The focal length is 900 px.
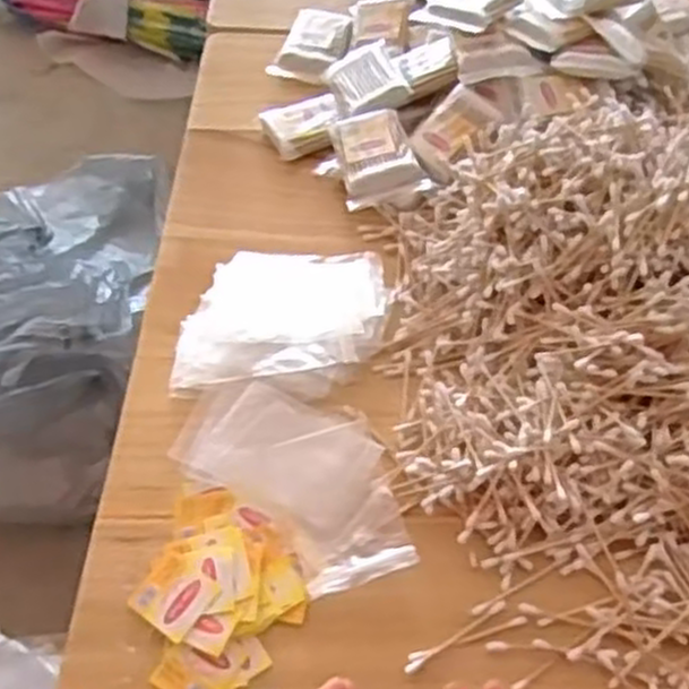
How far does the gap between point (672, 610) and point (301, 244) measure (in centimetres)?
35.8

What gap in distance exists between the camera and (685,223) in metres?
0.56

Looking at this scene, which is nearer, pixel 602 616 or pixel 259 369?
pixel 602 616

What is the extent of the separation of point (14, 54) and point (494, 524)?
4.543ft

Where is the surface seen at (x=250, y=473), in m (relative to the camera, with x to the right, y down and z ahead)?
(-0.057, 0.079, 0.558)

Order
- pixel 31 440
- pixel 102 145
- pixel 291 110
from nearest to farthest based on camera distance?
pixel 291 110 < pixel 31 440 < pixel 102 145

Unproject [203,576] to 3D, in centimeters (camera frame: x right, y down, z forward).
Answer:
(-8.0, 13.1, 51.6)

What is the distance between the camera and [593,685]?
479 mm

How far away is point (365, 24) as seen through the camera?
80.5cm

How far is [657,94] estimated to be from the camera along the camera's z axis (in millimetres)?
686

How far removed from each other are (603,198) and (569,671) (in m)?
0.29

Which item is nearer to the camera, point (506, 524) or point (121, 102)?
point (506, 524)

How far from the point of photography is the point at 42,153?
1.50 m

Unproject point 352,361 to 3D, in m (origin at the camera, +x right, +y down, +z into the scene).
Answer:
(0.005, 0.011, 0.582)

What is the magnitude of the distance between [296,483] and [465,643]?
0.448 ft

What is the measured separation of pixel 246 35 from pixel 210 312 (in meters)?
0.32

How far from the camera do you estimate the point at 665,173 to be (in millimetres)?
583

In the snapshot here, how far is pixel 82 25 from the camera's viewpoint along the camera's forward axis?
157.8cm

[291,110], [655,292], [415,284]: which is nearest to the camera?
[655,292]

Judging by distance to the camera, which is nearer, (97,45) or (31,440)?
(31,440)

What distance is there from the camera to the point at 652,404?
1.773ft

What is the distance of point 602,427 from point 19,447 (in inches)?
29.68

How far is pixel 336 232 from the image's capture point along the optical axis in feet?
2.24
